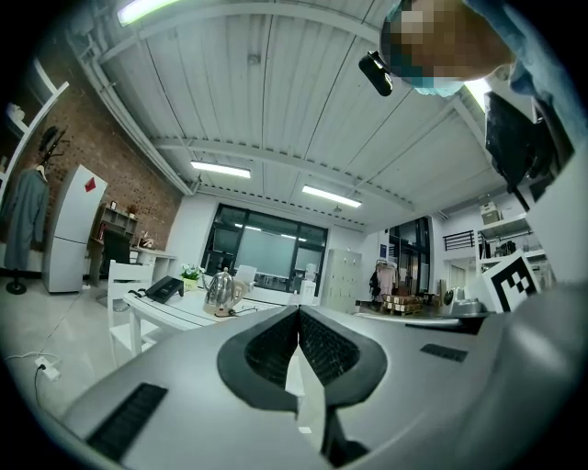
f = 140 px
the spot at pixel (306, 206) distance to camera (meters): 3.93
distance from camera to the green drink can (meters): not visible
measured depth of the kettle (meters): 0.60
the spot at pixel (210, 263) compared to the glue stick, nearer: not in the image
